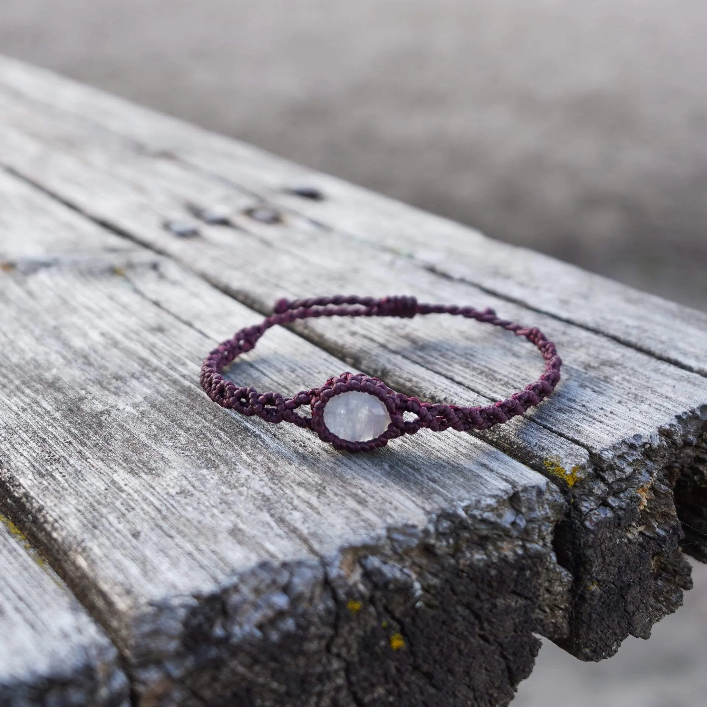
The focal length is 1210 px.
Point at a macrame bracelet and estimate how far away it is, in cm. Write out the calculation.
Location: (365, 391)
Endpoints: (201, 377), (554, 383)
Span in pixels = sqrt((554 - 201)**2 + (383 - 377)**2) = 353 px
Actual span ~ 6.6 cm
Depth = focal length * actual span / span in pixels = 1210 * 6.6 / 353 = 22.6 cm
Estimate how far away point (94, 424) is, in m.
0.23
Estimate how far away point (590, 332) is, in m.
0.28
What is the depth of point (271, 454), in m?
0.22
